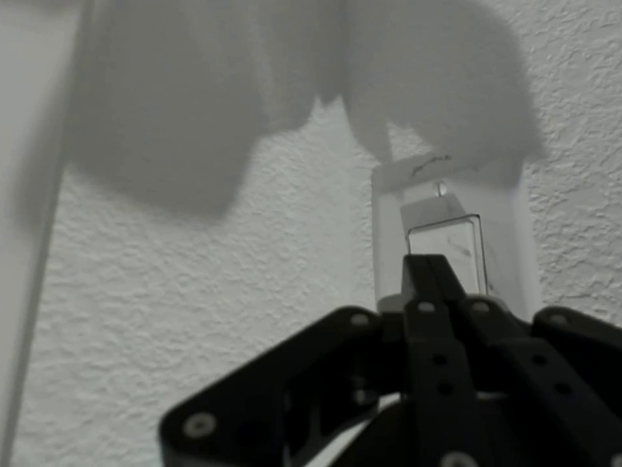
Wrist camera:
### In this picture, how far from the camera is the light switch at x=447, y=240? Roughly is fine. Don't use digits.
Twenty centimetres.

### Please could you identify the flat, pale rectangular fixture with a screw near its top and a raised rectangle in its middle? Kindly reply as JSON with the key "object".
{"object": "light switch with a wall plate"}

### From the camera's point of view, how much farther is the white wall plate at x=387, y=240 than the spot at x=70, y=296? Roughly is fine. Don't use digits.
Eight centimetres.

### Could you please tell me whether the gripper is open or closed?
The gripper is closed, with its fingertips together.

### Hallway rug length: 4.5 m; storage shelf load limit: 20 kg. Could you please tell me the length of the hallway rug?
4.5 m

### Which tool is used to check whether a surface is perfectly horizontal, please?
A spirit level

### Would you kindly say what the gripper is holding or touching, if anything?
The gripper isn't holding anything, but its fingertips are at or very near the light switch.

